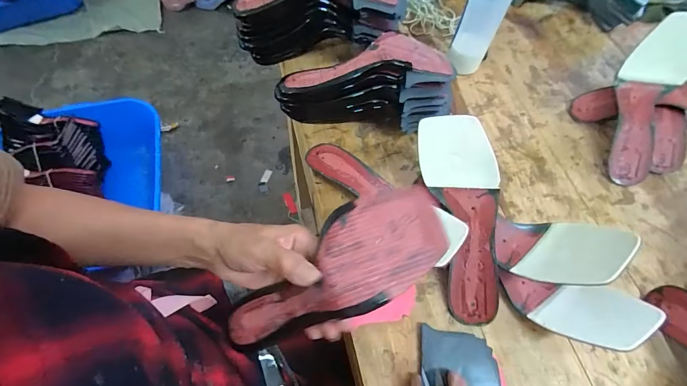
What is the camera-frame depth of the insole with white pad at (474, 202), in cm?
39.8
